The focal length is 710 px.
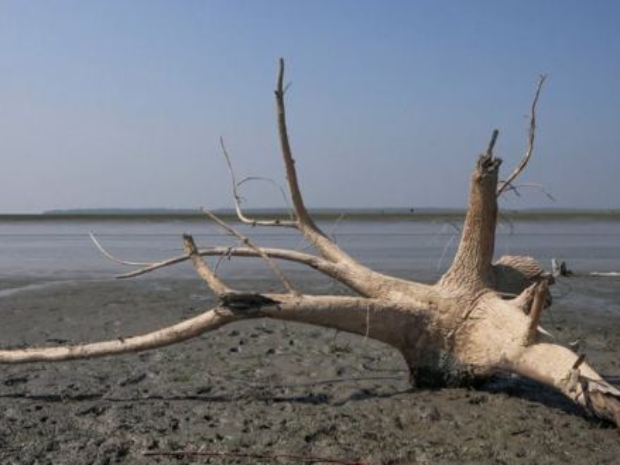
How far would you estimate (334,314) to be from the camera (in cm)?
502

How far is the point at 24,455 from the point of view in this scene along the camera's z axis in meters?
3.81

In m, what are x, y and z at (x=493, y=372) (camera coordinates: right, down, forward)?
(1.24, 0.94, 4.73)

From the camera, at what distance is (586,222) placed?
4444cm

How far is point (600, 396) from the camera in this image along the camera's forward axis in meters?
3.91

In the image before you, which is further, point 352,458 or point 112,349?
point 112,349

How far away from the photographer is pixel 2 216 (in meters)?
67.5

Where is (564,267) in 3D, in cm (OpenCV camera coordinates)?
(195, 27, 534)

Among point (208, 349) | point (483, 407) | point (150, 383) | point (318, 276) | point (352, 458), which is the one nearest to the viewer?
point (352, 458)

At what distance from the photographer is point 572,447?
371 centimetres

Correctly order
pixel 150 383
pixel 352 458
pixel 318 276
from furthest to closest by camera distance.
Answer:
pixel 318 276 → pixel 150 383 → pixel 352 458

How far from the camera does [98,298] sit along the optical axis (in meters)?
10.2

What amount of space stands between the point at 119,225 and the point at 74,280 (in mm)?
33997

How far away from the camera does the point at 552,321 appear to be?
791 cm

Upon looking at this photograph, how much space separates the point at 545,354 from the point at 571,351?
0.59 feet

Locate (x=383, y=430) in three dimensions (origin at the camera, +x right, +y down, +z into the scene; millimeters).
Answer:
(427, 1148, 4103)

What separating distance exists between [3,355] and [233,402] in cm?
176

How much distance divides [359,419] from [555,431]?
1.16 m

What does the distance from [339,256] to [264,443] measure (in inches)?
83.8

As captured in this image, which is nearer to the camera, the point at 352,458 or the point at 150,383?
the point at 352,458

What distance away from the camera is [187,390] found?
5109 millimetres

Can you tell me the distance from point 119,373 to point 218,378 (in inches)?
31.0
